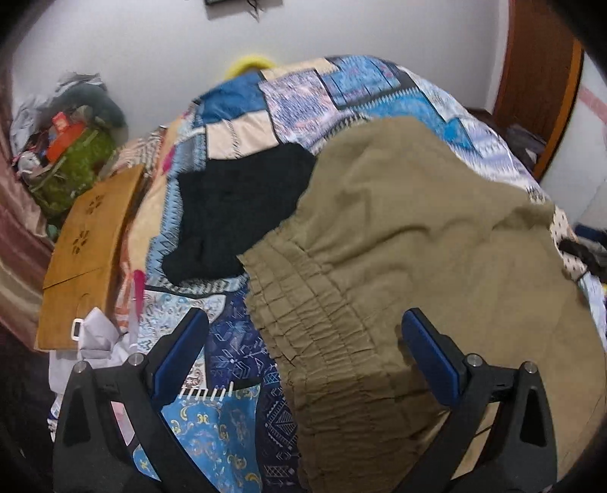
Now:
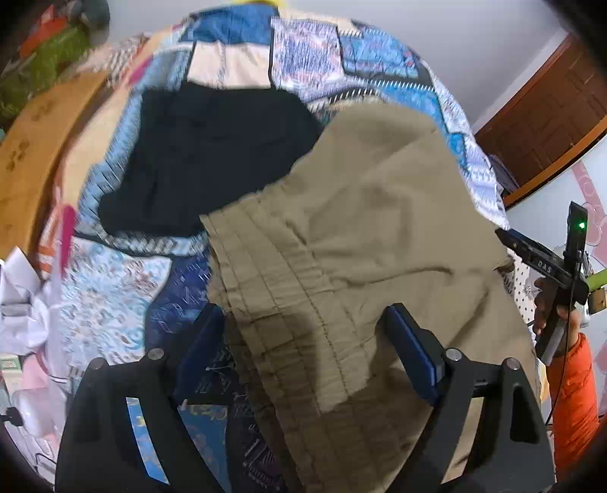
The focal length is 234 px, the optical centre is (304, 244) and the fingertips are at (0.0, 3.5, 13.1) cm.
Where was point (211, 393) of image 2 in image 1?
[250, 377]
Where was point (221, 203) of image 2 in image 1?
[252, 243]
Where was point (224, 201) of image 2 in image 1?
[254, 241]
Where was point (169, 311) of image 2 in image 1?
[222, 326]
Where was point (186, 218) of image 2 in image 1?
[231, 263]
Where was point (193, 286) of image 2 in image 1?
[239, 305]
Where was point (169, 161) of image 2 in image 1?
[209, 224]
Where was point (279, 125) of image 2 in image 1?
[289, 174]
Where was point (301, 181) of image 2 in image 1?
[308, 211]
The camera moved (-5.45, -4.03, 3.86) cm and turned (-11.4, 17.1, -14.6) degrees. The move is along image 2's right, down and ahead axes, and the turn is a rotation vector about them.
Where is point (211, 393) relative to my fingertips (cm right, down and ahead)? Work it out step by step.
In image 1: (250, 377)
Lens distortion: too large to triangulate
Depth by eye ≈ 11.9 cm
Right of the camera ≈ -6.0 cm
Down from the camera ≈ 9.6 cm
From the fingertips = (right, down, depth) - fingertips = (-6.0, 9.6, 11.9) - (0.0, 3.5, 13.1) = (-6.0, 6.1, -1.2) cm
If I closed now, would that point be between the fingertips? no
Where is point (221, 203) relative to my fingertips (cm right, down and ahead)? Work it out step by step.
In image 1: (252, 243)
Lens distortion: too large to triangulate
Depth by eye ≈ 21.4 cm
Right of the camera ≈ -8.0 cm
Down from the camera ≈ -4.0 cm
From the fingertips = (right, down, depth) - fingertips = (-8.0, -4.0, 21.4) - (0.0, 3.5, 13.1) = (-8.0, -7.5, 8.3) cm
If I closed now, would that point be between the fingertips? no
